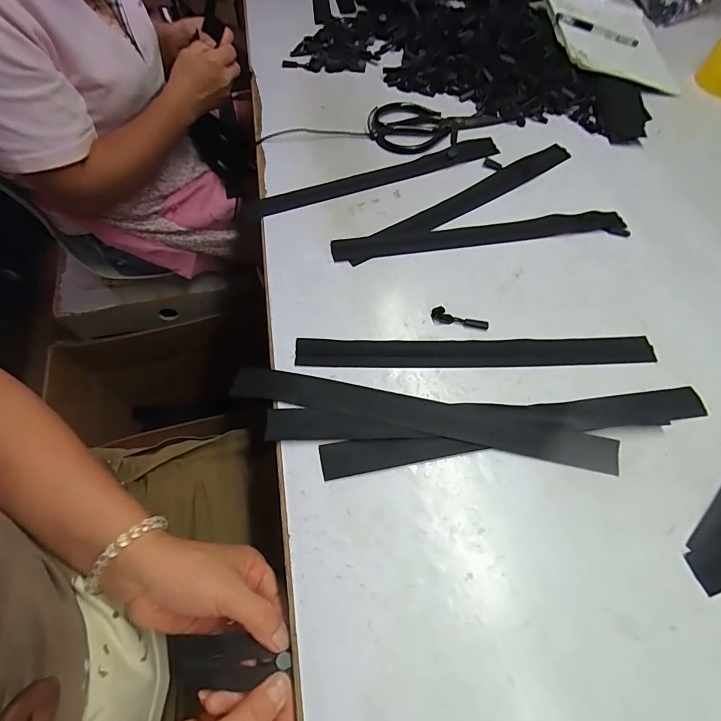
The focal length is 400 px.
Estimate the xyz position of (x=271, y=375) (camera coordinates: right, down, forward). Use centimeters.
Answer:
(-8.4, 1.4, 37.4)

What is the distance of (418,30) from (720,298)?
58.9 centimetres

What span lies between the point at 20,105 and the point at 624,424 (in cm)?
71.6

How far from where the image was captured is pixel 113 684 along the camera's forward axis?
0.269 meters

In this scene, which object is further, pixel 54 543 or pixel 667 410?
pixel 667 410

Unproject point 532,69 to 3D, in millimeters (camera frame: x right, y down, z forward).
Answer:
(255, -431, 586)

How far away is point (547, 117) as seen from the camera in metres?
0.582

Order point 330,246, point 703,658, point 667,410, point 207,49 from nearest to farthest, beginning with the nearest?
point 703,658
point 667,410
point 330,246
point 207,49

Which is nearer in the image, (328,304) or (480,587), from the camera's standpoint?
(480,587)

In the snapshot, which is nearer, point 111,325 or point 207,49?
point 207,49

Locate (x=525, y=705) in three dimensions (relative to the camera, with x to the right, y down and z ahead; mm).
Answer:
(111, 232, 266)

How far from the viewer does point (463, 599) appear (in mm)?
296

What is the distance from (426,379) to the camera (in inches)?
14.87

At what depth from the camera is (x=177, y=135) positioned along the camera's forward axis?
60.3 cm

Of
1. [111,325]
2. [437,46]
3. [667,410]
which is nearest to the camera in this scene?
[667,410]

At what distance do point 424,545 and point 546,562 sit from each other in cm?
9.4

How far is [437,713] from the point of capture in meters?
0.267

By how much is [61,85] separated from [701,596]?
0.807 meters

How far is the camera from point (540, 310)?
415 millimetres

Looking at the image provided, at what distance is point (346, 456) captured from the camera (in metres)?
0.340

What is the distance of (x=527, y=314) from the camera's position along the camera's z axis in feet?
1.352

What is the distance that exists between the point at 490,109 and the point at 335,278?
37.4cm

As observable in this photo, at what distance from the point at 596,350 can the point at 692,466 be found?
0.412ft
